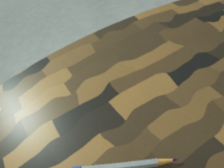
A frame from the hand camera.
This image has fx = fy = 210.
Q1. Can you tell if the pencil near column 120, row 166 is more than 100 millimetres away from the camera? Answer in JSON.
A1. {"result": true}

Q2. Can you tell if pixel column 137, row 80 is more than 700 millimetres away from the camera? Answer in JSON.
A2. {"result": false}

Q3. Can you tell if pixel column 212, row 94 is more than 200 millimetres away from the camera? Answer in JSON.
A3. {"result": true}

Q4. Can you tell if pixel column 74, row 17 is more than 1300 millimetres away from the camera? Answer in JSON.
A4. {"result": true}

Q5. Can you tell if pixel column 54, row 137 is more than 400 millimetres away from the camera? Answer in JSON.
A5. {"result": false}

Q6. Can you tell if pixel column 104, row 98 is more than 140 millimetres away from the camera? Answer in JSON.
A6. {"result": true}

